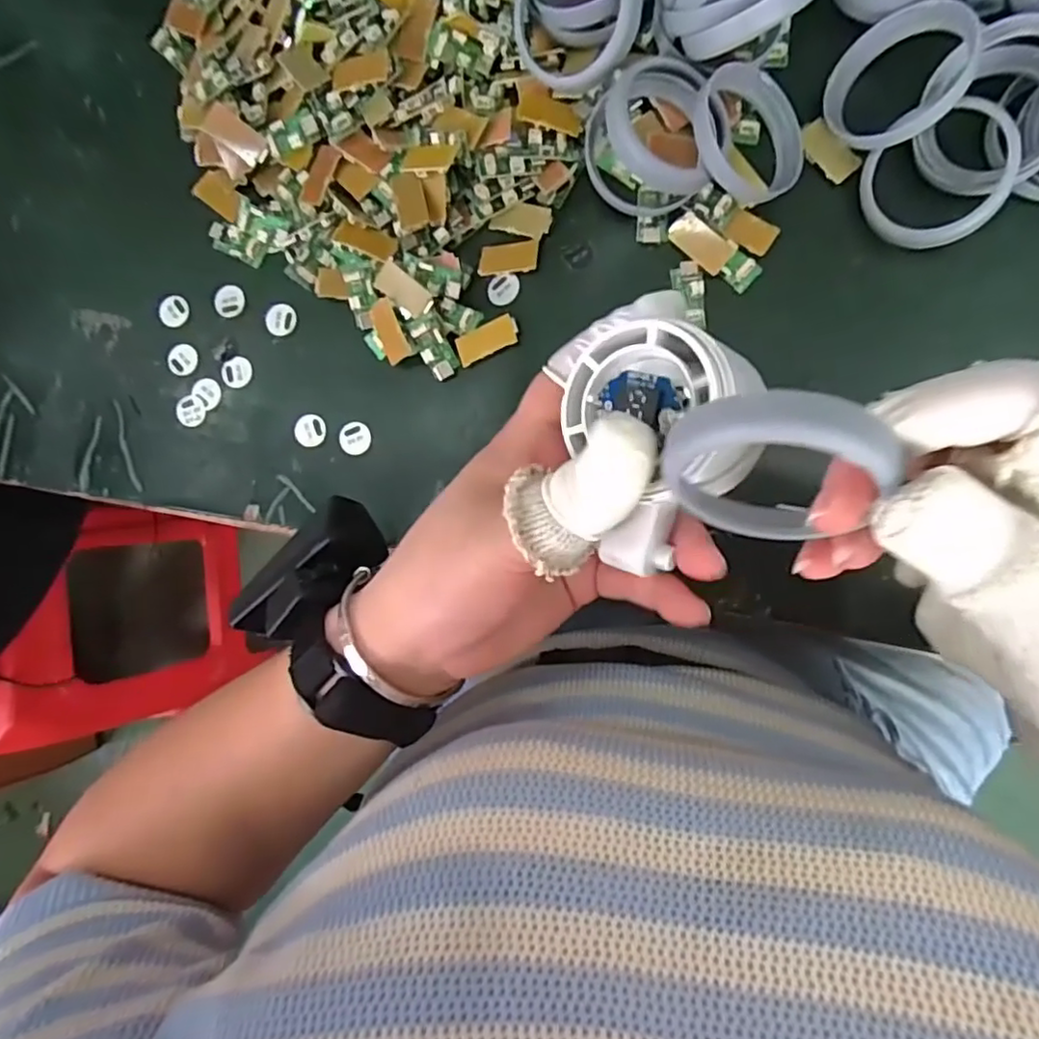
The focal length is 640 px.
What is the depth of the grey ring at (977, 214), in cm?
27.9
